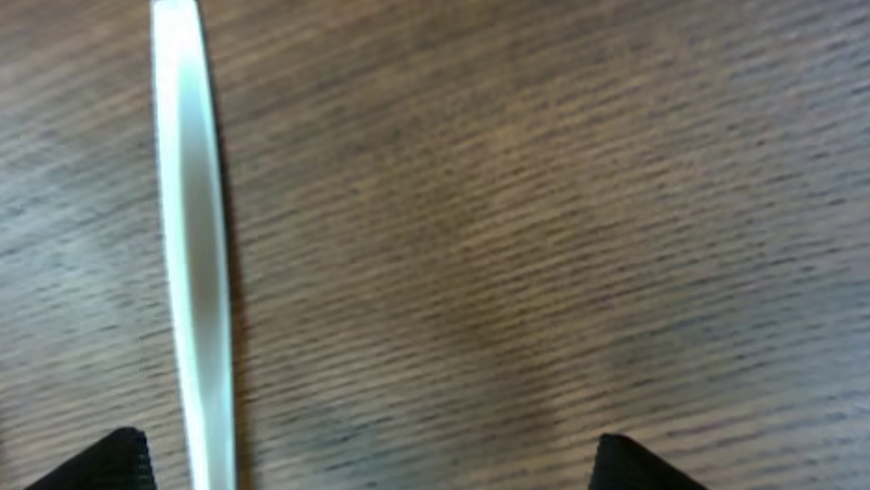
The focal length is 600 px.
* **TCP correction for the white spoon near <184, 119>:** 3.3 centimeters to the left, 4.6 centimeters up.
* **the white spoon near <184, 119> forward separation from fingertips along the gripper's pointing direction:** 3.4 centimeters.
